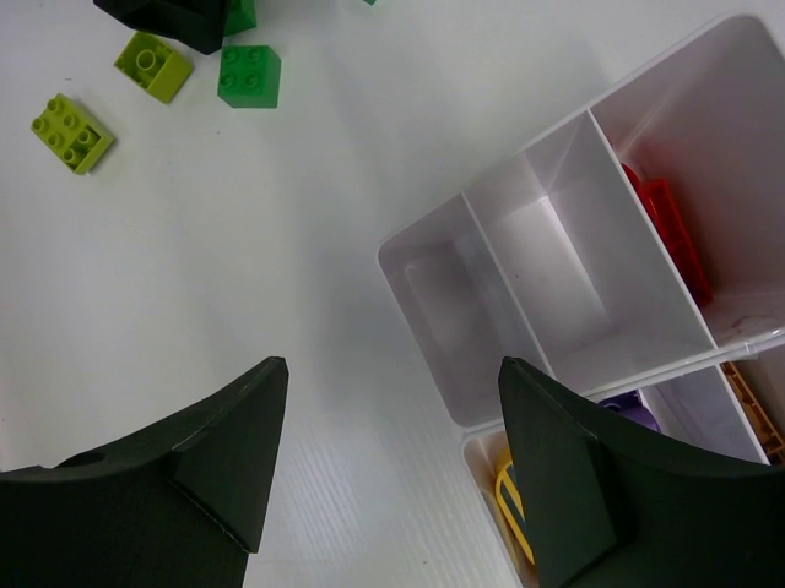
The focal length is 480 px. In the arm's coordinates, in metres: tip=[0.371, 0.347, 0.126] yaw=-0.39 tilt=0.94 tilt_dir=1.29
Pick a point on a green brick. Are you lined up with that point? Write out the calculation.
Green brick: at (66, 128)
Where the gripper would land if lowered straight down: (418, 359)
Offset right in the image ~ -0.231 m
Offset up in the image ~ 0.147 m
Image right, in the arm's axes = (cos(yaw), sin(yaw)) = (cos(-0.39), sin(-0.39)) = (0.925, -0.380)
Image up, in the arm's axes = (-sin(yaw), cos(yaw)) = (0.380, 0.925)
Move = offset right * image right + offset up * image up = -0.231 * (0.925, -0.380) + 0.147 * (0.380, 0.925) = (-0.158, 0.224) m
Goal = tip + move = (0.371, 0.347) + (-0.158, 0.224) = (0.213, 0.571) m
Length of the move = sqrt((-0.158)**2 + 0.224**2) = 0.274 m
Lined up (within 0.02 m)? 0.274 >= 0.02, so no
